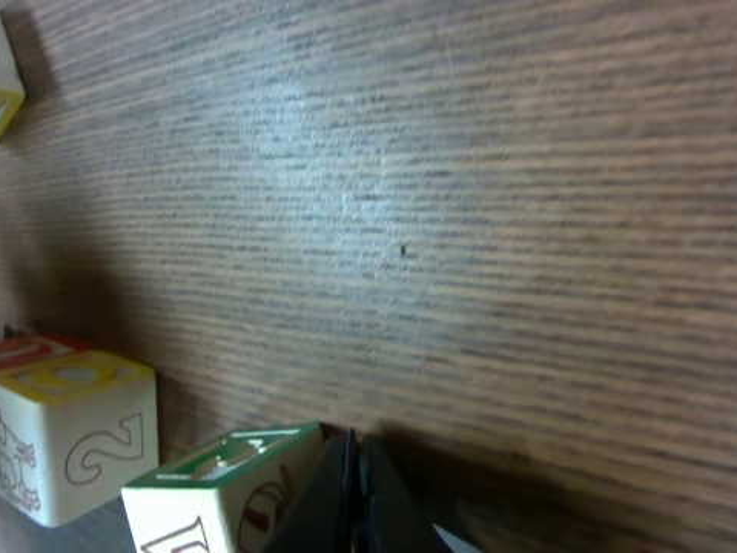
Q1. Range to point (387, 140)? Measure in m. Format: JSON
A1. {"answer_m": 0.088}

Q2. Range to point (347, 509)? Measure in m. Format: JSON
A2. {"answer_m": 0.070}

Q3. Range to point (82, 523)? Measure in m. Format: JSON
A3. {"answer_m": 0.163}

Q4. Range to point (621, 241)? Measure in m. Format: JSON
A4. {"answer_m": 0.071}

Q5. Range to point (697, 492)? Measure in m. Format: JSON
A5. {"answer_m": 0.070}

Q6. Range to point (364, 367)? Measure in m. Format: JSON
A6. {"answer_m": 0.096}

